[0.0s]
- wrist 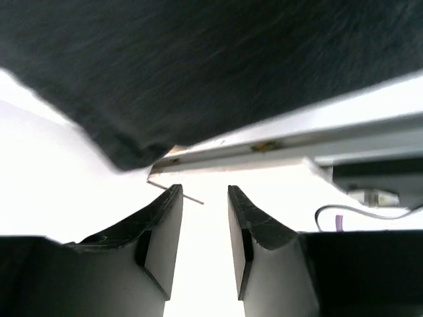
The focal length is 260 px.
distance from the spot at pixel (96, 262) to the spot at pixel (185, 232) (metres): 0.289
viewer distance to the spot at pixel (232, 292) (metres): 0.370
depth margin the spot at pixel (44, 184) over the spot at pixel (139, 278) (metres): 0.146
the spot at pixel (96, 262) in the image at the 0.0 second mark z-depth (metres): 0.046
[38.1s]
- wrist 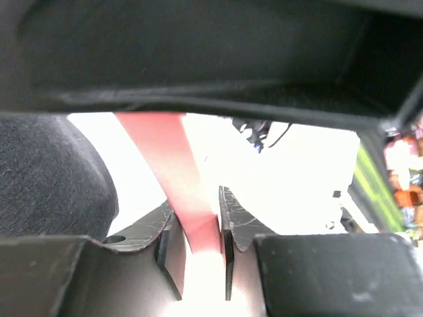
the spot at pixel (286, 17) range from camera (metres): 0.048
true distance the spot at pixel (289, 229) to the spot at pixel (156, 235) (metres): 0.645
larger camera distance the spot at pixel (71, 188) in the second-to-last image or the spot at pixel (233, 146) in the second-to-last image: spot at pixel (71, 188) in the second-to-last image
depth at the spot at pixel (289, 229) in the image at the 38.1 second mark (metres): 0.666
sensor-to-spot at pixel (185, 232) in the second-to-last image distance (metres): 0.326
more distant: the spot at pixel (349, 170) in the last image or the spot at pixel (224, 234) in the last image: spot at pixel (349, 170) in the last image
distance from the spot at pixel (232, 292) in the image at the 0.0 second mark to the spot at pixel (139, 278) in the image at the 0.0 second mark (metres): 0.341
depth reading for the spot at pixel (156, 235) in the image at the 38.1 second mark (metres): 0.077
